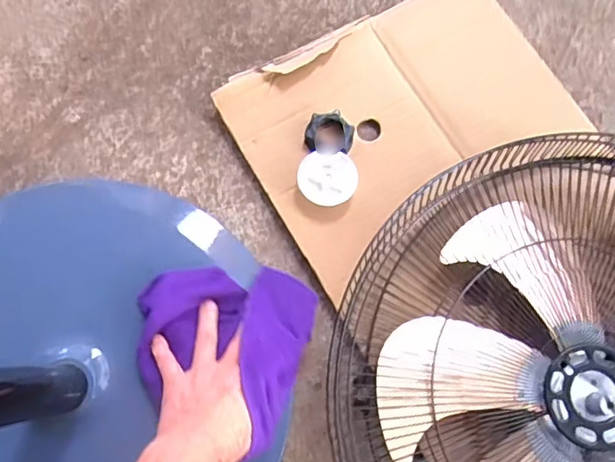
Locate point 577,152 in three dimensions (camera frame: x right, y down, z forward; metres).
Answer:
(0.276, -0.081, 0.552)

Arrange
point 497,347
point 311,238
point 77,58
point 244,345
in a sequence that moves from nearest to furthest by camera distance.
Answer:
point 244,345
point 497,347
point 311,238
point 77,58

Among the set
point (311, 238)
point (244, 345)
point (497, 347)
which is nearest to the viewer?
point (244, 345)

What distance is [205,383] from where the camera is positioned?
45.7cm

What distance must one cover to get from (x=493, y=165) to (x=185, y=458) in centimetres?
40.1

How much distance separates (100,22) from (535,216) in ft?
1.821

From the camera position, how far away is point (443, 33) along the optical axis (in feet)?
2.072

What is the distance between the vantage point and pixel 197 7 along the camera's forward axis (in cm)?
66.8

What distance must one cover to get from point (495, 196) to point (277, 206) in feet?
0.762

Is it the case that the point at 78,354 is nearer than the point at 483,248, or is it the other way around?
the point at 78,354

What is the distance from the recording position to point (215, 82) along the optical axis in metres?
0.642

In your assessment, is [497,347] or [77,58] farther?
[77,58]

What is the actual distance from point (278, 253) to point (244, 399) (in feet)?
0.613

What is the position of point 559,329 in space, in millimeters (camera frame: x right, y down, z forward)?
(250, 97, 534)

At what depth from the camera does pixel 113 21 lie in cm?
66.0

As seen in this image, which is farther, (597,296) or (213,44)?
(213,44)

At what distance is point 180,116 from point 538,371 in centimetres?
47.2

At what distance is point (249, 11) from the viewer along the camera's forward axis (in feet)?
2.189

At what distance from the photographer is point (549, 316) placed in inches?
21.06

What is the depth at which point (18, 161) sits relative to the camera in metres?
0.617

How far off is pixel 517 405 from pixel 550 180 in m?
0.233

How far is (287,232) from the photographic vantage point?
595 mm

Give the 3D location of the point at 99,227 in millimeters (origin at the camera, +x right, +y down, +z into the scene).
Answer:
(-273, -5, 706)
